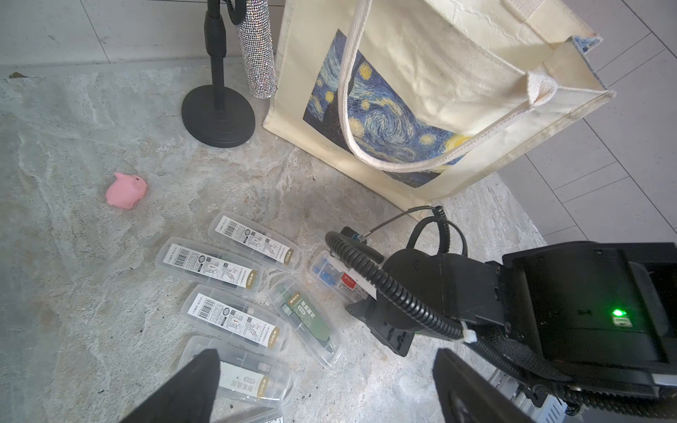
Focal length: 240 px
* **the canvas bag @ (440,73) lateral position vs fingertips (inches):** right by 4
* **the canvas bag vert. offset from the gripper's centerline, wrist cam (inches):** up by 4
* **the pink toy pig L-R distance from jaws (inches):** left by 10
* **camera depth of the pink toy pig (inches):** 12
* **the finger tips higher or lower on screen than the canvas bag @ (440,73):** lower
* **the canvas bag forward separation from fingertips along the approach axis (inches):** 8
